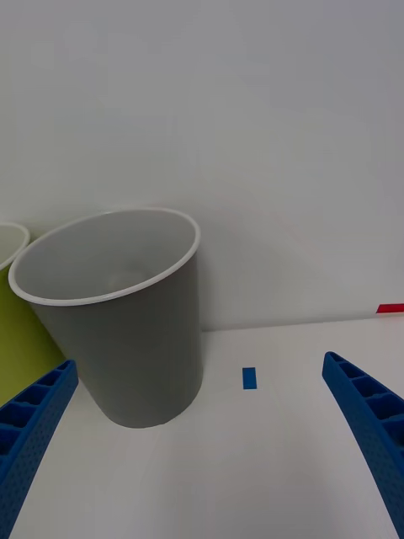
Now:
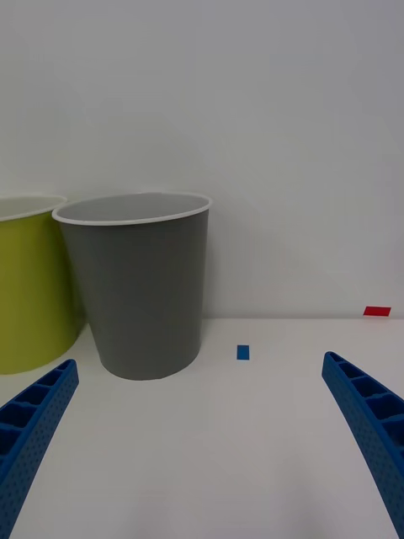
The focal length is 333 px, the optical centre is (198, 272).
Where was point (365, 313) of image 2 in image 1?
[378, 311]
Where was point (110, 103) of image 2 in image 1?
[60, 108]
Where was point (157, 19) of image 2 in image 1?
out of view
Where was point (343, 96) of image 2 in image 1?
[355, 74]
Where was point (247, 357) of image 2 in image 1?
[253, 385]
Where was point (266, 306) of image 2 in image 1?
[270, 313]
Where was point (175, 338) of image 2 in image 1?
[174, 384]
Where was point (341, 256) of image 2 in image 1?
[351, 258]
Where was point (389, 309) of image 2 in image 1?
[402, 305]
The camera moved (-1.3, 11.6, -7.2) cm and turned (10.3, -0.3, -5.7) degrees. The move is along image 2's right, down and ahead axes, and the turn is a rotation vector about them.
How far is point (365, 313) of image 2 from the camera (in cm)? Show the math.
Same point in image 1: (378, 311)
Lens distortion: small
Without the rotation = (378, 311) rotated by (-10.3, 0.3, 5.7) degrees = (380, 393)
Parallax in y = 393 - 313 = 80 px
Pixels from centre = 393 - 272 = 121 px
Depth = (focal length · move down - pixels from centre · move ahead) / parallax = (333 · 11.6 - 121 · (-7.2)) / 80 = (3862.8 - (-871.2)) / 80 = 4734 / 80 = 59.2 cm
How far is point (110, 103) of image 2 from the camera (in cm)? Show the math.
Same point in image 1: (60, 108)
Lens distortion: small
Without the rotation = (60, 108) rotated by (-10.3, 0.3, 5.7) degrees = (85, 166)
Parallax in y = 166 - 103 = 63 px
Pixels from centre = 166 - 272 = -106 px
Depth = (focal length · move down - pixels from centre · move ahead) / parallax = (333 · 11.6 - (-106) · (-7.2)) / 63 = (3862.8 - 763.2) / 63 = 3099.6 / 63 = 49.2 cm
